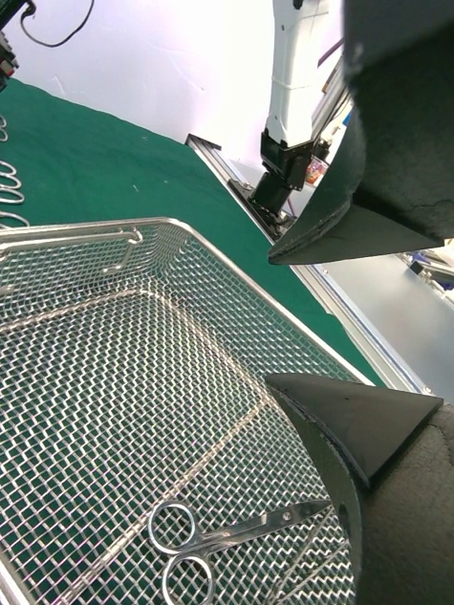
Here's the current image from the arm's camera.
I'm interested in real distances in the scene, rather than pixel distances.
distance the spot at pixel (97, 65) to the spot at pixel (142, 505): 0.776 m.
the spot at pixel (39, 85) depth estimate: 0.689 m.
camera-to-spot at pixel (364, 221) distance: 0.073 m.
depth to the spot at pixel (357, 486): 0.060 m.
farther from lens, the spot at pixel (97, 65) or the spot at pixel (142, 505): The spot at pixel (97, 65).
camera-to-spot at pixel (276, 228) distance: 0.666 m.
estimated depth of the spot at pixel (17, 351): 0.237 m.
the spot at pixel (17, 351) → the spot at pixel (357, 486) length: 0.235 m.
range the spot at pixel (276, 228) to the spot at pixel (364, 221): 0.607 m.
